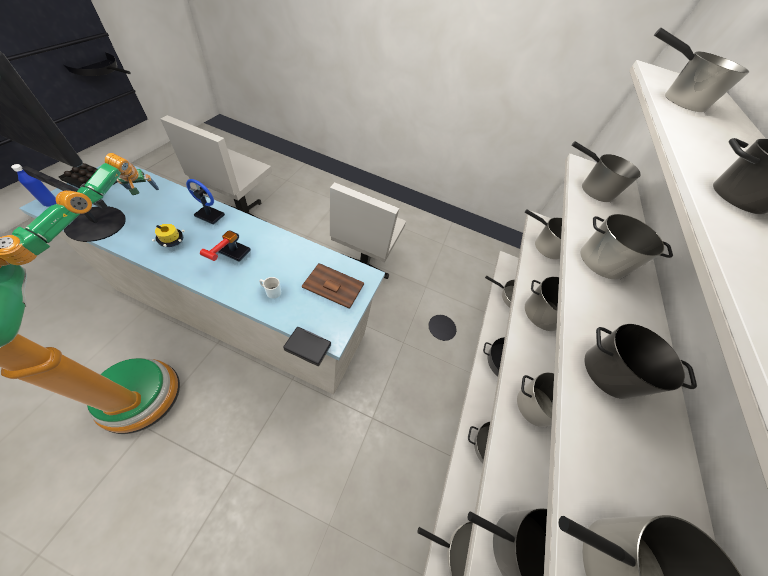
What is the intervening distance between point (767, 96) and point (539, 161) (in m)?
1.74

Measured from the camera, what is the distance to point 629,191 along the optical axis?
148.2cm

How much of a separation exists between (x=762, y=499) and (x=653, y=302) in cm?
60.6

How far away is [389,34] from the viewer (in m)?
2.43

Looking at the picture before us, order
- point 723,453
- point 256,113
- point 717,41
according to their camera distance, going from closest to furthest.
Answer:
point 723,453, point 717,41, point 256,113

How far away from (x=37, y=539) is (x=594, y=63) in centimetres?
427.6

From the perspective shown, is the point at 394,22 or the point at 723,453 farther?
the point at 394,22

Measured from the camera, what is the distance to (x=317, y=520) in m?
1.62

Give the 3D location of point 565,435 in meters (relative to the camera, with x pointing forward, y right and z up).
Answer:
(0.741, 0.455, -0.370)

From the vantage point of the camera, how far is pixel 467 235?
313.0 cm

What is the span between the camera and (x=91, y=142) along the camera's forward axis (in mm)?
2492

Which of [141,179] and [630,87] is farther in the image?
[630,87]

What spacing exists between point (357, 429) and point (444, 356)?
0.84m

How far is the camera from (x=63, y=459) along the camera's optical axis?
1600 mm

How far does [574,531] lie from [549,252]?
4.839ft

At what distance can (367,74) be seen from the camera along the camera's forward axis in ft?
8.92

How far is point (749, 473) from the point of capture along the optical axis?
0.67 m

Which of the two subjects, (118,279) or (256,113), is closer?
(118,279)

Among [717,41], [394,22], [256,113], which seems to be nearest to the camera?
[717,41]

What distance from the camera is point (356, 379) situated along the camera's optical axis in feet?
6.85

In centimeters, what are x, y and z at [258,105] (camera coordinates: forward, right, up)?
(339.6, -144.1, 209.5)

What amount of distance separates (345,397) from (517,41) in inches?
111.91

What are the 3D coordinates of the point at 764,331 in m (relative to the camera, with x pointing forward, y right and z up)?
(0.445, 0.573, -0.065)
